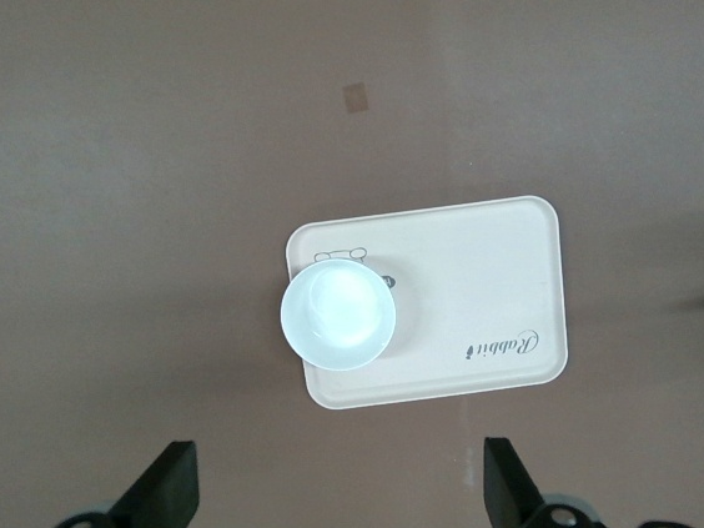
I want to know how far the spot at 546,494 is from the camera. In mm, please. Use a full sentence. From the viewpoint of this photo, the spot at 546,494 is 582mm away.
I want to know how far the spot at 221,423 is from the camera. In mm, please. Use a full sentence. From the viewpoint of this photo, the spot at 221,423 is 585mm away.
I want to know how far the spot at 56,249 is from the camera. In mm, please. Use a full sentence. From the viewpoint of this photo, the spot at 56,249 is 564mm away.
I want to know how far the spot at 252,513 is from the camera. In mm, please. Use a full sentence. From the viewpoint of this photo, the spot at 252,513 is 600mm away.
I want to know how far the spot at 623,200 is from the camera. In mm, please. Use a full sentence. From the viewpoint of this photo, the spot at 623,200 is 531mm away.
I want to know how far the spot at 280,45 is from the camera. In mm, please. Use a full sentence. From the viewpoint of this photo, the spot at 280,45 is 523mm away.
